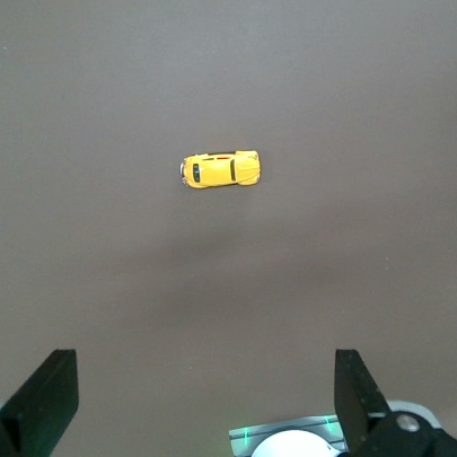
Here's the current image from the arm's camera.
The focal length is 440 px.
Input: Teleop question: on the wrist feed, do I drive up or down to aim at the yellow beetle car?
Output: Go up.
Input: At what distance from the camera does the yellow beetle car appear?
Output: Close to 59.2 cm.
